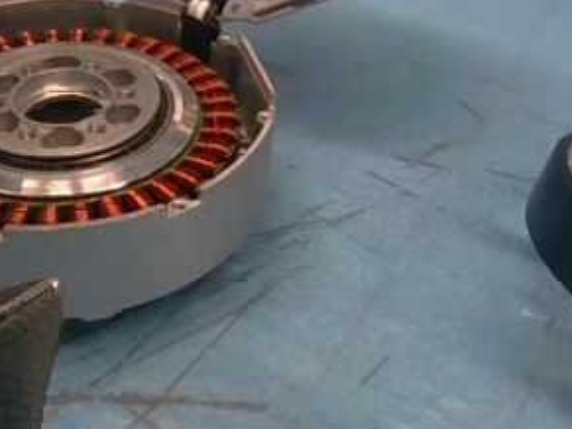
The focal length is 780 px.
Prompt: Pixel (144,420) and pixel (449,164): which of them is farther from the lens?
Response: pixel (449,164)

Prompt: For this photo, is pixel (109,392) or pixel (517,140) closer to the camera?
Response: pixel (109,392)

Prompt: Which is further off, pixel (362,50) or pixel (73,28)?
Response: pixel (362,50)

Prompt: Report the depth value at pixel (423,235). In mm, please. Roughly is fine.
Response: about 192mm

